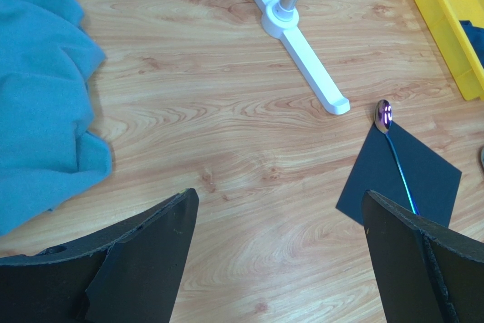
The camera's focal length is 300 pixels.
How far should the hand move laterally to line up with the spoon seen at 382,119? No need to be exact. Reply in plain English.

The horizontal offset in the image from the tool tip to the spoon seen at 382,119 is 17 cm to the right.

How far would the fingers have to move in a straight line to touch the teal cloth seen at 46,156? No need to be exact. Reply in plain English.

The teal cloth seen at 46,156 lies roughly 27 cm from the fingertips.

